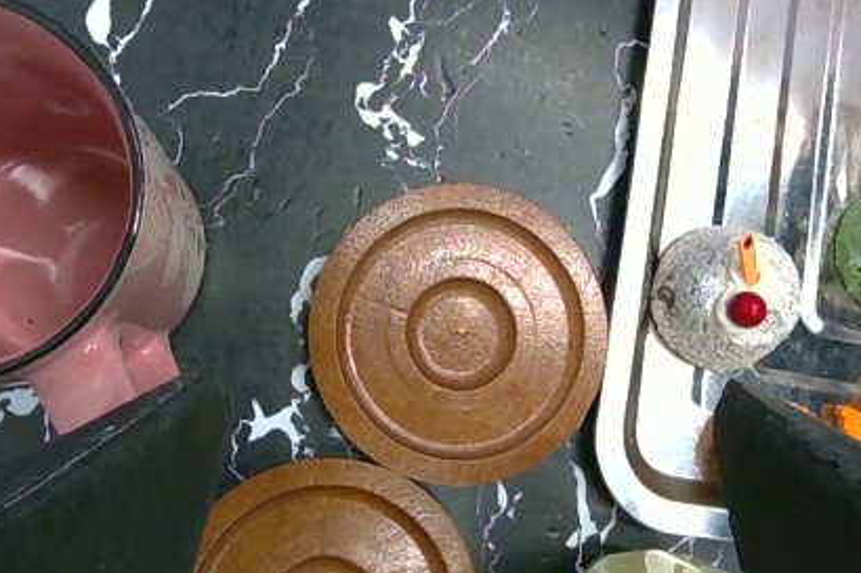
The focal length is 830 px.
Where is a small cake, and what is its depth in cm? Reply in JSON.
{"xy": [727, 284], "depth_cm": 29.4}
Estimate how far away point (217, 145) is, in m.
0.297
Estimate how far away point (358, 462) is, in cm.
28.6
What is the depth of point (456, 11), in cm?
31.9
